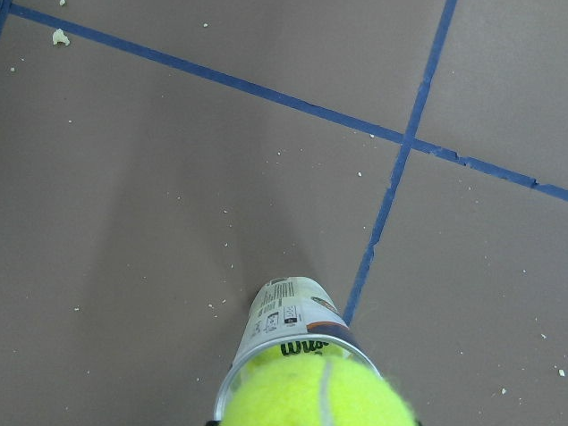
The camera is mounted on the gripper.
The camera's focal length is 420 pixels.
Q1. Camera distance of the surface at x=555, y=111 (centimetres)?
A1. It's about 38.9 cm away.

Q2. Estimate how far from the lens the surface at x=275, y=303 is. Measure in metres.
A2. 0.265 m, roughly.

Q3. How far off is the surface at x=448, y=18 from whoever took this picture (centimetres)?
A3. About 39.0 cm.

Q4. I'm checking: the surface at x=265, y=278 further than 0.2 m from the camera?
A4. Yes.

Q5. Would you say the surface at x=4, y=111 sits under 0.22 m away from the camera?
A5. No.

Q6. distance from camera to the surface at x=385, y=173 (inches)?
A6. The surface at x=385, y=173 sits about 15.3 in away.

